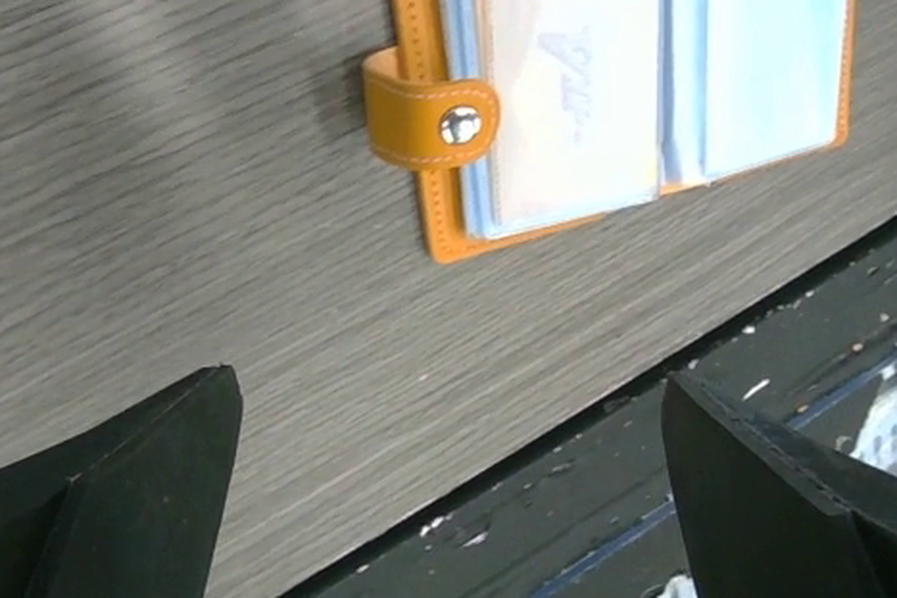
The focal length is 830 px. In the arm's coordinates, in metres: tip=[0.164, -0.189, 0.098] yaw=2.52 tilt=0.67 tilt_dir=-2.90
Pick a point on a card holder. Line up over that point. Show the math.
Card holder: pixel (596, 77)
Spot straight below the gripper: (301, 242)
Gap right in the picture ≈ 0.082 m
Gap up in the picture ≈ 0.039 m
Picture right, in the arm's axes = (cos(yaw), sin(yaw)) = (cos(2.52), sin(2.52)) = (-0.813, 0.582)
Picture up, in the arm's axes = (-sin(yaw), cos(yaw)) = (-0.582, -0.813)
Move = gap right × picture right + gap up × picture up = 0.082 × (-0.813, 0.582) + 0.039 × (-0.582, -0.813) = (-0.089, 0.016) m
Target = tip + move = (0.164, -0.189) + (-0.089, 0.016) = (0.075, -0.173) m
Distance to move = √((-0.089)² + 0.016²) = 0.090 m
Lined up to begin with (within 0.02 m)? 0.090 ≥ 0.02, so no
